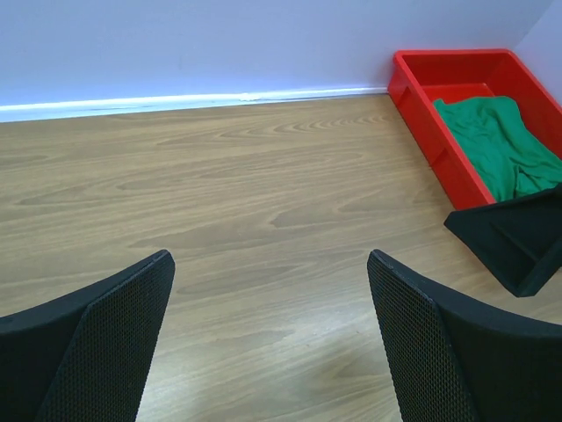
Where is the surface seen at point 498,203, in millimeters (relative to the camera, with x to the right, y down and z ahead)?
(140, -8, 221)

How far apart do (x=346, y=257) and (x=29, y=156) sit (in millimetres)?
466

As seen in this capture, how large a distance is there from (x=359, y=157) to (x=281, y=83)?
0.197 metres

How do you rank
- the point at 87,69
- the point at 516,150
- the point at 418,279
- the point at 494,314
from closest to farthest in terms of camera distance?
1. the point at 494,314
2. the point at 418,279
3. the point at 87,69
4. the point at 516,150

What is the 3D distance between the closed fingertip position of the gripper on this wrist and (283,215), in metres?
0.353

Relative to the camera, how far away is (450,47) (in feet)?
2.177

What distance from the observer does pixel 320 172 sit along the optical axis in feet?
1.819

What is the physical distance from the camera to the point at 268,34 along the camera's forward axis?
0.533 m

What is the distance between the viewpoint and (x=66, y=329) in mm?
77

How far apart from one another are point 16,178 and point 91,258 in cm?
16.3

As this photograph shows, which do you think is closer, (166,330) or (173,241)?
(166,330)

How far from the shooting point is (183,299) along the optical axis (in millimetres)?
418

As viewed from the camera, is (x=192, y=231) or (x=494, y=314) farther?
(x=192, y=231)

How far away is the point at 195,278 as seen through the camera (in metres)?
0.433

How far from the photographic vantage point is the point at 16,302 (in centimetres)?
38.2

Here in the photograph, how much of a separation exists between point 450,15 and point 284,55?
1.000 feet

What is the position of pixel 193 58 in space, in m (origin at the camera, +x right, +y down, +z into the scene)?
(-0.139, -0.243, 0.531)

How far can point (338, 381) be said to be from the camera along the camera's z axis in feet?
1.322

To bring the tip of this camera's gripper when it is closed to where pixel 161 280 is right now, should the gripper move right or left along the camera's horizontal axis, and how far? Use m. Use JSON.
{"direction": "left", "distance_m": 0.042}

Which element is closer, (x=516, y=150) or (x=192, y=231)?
(x=192, y=231)

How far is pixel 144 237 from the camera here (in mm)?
447

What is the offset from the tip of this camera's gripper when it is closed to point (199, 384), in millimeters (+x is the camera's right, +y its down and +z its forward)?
(-86, 167, 227)

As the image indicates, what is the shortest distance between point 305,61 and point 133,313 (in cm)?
57.6

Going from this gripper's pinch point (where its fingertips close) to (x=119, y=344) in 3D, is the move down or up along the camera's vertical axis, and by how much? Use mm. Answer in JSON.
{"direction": "down", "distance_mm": 20}

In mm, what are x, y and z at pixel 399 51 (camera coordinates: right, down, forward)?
(215, -302, 630)

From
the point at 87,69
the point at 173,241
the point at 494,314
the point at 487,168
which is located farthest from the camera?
the point at 487,168

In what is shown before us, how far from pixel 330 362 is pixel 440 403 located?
35.6cm
